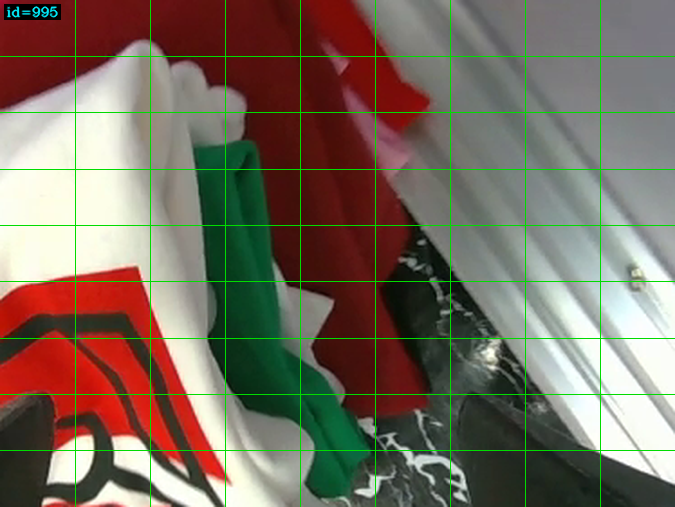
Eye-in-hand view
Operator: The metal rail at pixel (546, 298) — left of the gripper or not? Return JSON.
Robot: {"answer": false}
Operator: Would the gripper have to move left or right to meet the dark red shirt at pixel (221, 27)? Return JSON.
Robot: {"answer": "left"}
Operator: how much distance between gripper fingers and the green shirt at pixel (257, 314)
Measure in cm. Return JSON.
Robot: {"answer_cm": 8.4}
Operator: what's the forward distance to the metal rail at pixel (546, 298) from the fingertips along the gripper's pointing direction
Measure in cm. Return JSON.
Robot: {"answer_cm": 13.2}
